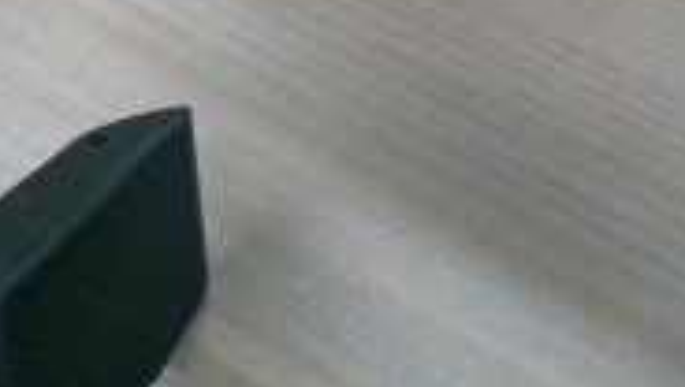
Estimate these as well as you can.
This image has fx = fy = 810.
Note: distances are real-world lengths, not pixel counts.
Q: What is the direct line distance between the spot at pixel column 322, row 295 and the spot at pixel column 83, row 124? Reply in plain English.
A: Roughly 1.6 inches.
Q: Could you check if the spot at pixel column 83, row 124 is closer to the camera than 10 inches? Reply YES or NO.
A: YES
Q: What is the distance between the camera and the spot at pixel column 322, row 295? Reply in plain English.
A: Roughly 4.0 inches.
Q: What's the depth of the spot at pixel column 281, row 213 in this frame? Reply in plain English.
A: Looks like 4.2 inches.
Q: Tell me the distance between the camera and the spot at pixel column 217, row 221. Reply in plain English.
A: Depth: 4.3 inches.
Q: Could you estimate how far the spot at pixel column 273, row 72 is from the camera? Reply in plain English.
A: It's about 4.5 inches away.
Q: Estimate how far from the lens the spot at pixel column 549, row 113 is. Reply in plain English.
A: Estimated at 4.2 inches.
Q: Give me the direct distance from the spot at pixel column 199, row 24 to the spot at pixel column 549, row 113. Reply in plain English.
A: Somewhere around 2.1 inches.
